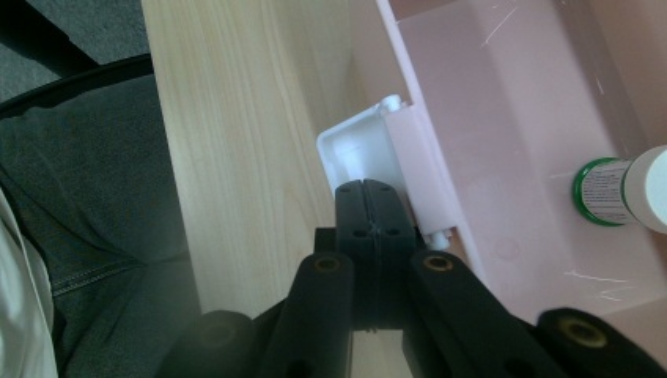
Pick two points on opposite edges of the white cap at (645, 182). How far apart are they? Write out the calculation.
Real size: about 3.2 cm
Edges: (645, 153), (645, 224)
Size in pixels = 224 - 153 = 71 px
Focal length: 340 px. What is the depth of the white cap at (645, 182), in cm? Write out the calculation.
Distance from the camera = focal length * real size / size in pixels = 340 * 3.2 / 71 = 15.3 cm
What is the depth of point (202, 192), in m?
0.223
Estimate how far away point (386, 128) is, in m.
0.081
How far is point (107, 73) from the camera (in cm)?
40.3
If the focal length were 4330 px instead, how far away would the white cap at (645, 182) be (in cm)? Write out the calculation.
Distance from the camera = focal length * real size / size in pixels = 4330 * 3.2 / 71 = 195.2 cm
